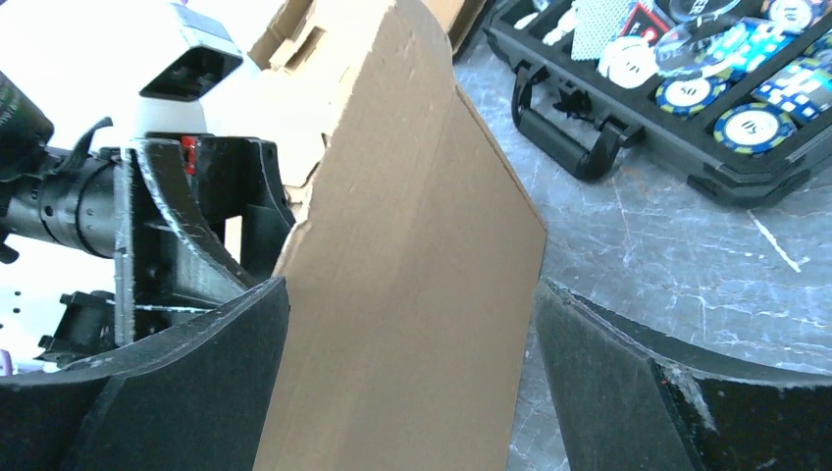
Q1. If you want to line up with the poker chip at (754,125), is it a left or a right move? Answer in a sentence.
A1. The lateral correction needed for the poker chip at (754,125) is to the right.

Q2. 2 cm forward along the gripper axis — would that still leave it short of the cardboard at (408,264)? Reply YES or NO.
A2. YES

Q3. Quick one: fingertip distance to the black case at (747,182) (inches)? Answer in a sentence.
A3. Distance from the claw tips to the black case at (747,182) is estimated at 9.6 in.

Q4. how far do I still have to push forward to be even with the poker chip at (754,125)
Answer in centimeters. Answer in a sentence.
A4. The gripper's remaining advance to be level with the poker chip at (754,125) is 15.2 cm.

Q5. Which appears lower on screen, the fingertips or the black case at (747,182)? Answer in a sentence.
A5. The fingertips are lower in the image.

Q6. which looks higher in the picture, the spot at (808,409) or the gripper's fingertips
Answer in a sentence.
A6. The gripper's fingertips are higher in the picture.

